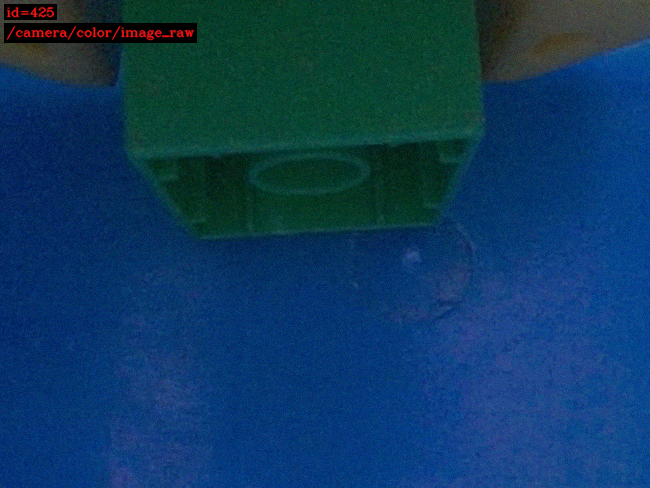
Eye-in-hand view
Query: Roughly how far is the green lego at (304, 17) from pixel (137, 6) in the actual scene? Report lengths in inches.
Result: 0.6
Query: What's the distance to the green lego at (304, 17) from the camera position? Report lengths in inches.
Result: 2.8
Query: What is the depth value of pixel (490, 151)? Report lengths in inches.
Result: 4.1
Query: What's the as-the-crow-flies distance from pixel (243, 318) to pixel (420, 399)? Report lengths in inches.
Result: 1.0
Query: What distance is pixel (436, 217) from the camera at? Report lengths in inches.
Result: 3.6
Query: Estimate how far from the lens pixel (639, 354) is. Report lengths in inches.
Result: 3.8
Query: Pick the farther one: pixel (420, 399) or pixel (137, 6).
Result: pixel (420, 399)
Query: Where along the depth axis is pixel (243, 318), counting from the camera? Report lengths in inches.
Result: 3.9
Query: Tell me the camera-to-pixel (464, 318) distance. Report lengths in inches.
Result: 3.9
